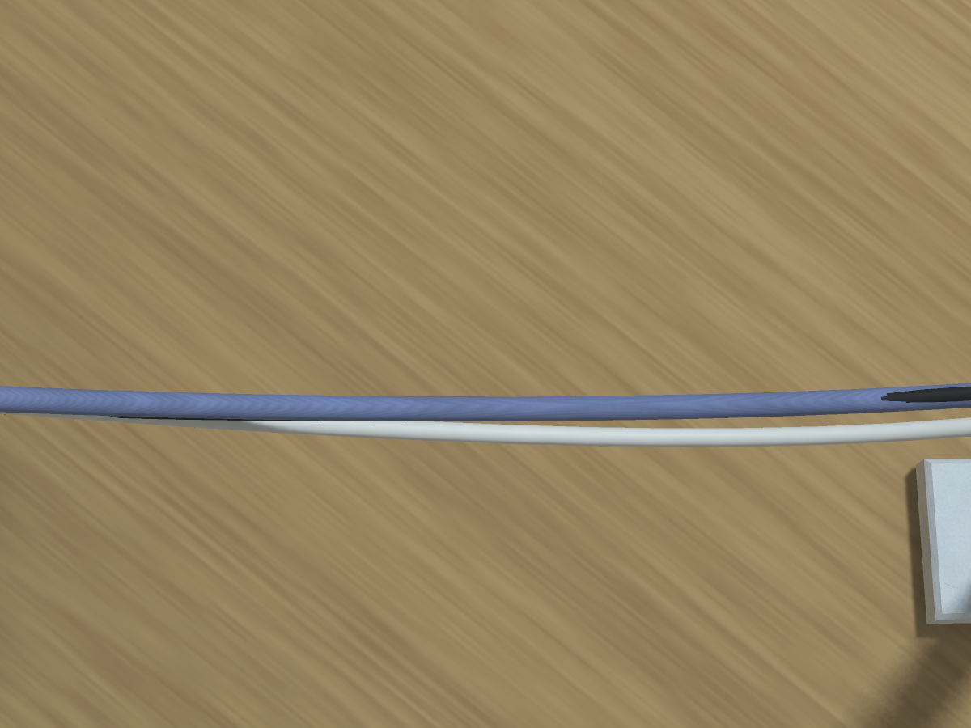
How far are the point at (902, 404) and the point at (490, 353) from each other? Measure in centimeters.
27.5 cm
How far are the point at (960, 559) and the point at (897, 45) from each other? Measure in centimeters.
19.0 cm
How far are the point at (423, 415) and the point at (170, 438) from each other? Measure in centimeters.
26.3 cm
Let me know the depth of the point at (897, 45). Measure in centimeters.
91.9 cm
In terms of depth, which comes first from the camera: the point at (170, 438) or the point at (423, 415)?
the point at (423, 415)
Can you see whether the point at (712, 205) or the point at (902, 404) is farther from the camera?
the point at (712, 205)
